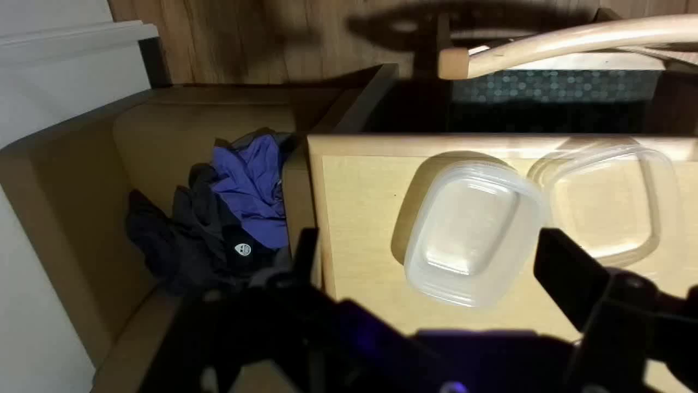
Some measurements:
Can you tell if the point at (172, 253) is closer to the camera than the light wooden table located at (359, 228)?
no
Determine whether the point at (394, 138) or the point at (257, 40) is closer to the camera.
the point at (394, 138)
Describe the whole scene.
A light wooden surface on the right holds a clear plastic container and what looks like its lid. To the left, an open cardboard box holds crumpled black and purple cloth. Black gripper parts fill the bottom of the view, and a wood floor and a curved wooden piece are visible at the top.
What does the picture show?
A black robot gripper is above a light wooden surface with clear plastic containers, next to a cardboard box with dark and purple fabric in it.
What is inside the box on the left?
It's a bundle of crumpled black and purple fabric.
